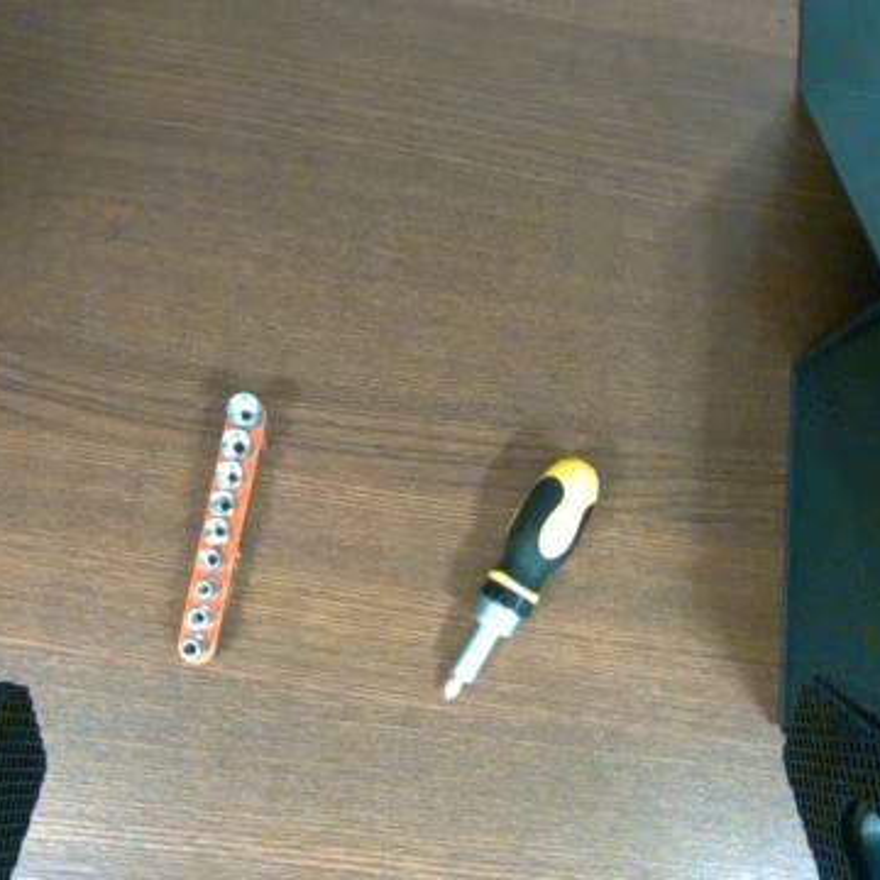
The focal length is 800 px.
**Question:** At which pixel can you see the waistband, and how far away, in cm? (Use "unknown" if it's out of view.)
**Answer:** unknown

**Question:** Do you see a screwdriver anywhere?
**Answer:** Yes.

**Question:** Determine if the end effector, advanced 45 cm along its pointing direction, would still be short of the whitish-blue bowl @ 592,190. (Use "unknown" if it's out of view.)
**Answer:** unknown

